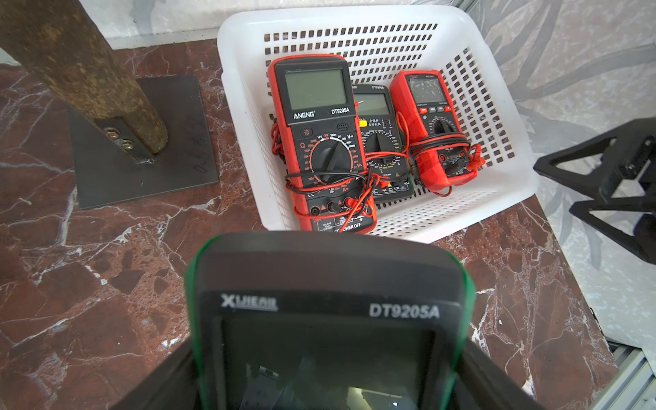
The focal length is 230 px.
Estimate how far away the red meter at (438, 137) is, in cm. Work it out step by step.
Physical span ≈ 17.2 cm
Endpoints: (409, 71), (460, 185)
Span in the image = √((460 - 409)² + (185 - 71)²) = 125 px
Distance = focal length × physical span / span in the image = 230 × 17.2 / 125 = 31.6 cm
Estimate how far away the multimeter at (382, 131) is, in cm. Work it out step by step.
Physical span ≈ 17.1 cm
Endpoints: (374, 85), (396, 200)
Span in the image = √((396 - 374)² + (200 - 85)²) = 117 px
Distance = focal length × physical span / span in the image = 230 × 17.1 / 117 = 33.6 cm
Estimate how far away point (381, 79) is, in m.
0.36
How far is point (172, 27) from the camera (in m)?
0.33
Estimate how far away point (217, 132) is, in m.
0.31
